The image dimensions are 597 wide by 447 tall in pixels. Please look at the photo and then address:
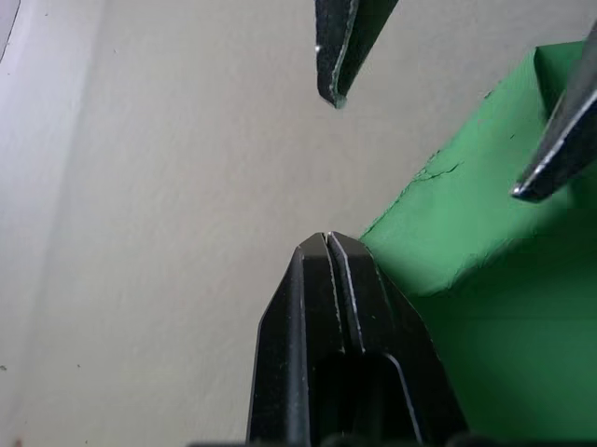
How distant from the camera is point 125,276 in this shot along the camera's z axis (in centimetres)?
12.1

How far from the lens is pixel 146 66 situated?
0.514 ft

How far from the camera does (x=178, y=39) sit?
0.157 metres

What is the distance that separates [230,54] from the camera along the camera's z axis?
0.471 ft

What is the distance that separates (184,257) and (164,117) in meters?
0.060

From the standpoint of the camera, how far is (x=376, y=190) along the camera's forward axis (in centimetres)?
10.1

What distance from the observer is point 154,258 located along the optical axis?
0.120 meters

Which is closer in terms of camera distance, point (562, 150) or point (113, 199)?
point (562, 150)

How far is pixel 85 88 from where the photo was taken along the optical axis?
164 millimetres

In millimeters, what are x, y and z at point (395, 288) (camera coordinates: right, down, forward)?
(18, 13, 70)

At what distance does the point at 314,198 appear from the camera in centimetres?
10.8

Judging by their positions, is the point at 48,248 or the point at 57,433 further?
the point at 48,248

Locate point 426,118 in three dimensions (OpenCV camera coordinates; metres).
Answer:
(0.036, -0.029, 0.103)

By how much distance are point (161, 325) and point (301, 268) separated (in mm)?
61

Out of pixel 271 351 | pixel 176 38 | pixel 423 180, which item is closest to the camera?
pixel 271 351

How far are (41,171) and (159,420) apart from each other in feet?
0.381

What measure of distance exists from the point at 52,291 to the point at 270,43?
0.394ft

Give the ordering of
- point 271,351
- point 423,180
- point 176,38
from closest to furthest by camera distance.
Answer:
point 271,351
point 423,180
point 176,38

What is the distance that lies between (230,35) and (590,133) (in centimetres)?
13.1

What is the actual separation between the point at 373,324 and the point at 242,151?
0.081 meters

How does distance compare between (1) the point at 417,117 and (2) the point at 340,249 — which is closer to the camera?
(2) the point at 340,249

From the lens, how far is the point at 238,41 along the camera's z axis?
0.145 m

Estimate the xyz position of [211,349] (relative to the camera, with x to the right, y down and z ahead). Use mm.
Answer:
(-25, 36, 103)
